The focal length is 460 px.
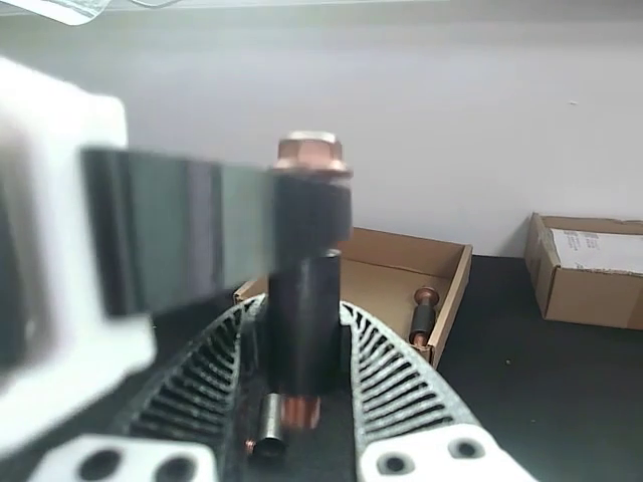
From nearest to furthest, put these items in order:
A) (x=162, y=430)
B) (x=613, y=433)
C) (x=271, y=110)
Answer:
(x=162, y=430)
(x=613, y=433)
(x=271, y=110)

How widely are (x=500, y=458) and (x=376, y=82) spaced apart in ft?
1.308

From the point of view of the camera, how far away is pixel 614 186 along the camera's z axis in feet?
1.383

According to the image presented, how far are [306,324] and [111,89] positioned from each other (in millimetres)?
473

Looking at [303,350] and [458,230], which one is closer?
[303,350]

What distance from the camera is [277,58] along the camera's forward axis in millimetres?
442

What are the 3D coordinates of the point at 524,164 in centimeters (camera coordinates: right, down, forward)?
(19.6, -6.6, 43.2)

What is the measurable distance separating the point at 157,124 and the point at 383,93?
24.7 cm

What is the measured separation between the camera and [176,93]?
48.1 centimetres

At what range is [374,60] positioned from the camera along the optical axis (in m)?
0.423

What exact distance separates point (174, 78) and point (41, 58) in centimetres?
15.7

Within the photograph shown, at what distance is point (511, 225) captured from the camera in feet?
1.503

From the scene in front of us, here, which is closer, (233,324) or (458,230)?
(233,324)

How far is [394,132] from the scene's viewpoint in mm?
446

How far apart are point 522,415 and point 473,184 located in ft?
0.759

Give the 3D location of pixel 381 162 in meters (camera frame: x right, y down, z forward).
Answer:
(0.065, -0.073, 0.462)

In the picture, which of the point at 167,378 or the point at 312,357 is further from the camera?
the point at 312,357

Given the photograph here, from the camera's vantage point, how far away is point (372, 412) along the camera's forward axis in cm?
8.9

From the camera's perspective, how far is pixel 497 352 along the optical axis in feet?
1.113

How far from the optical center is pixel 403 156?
0.455m

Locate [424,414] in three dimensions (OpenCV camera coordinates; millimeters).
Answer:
(20, 34, 87)

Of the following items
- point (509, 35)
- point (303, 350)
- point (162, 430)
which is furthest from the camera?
point (509, 35)

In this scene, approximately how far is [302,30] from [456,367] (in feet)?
1.053
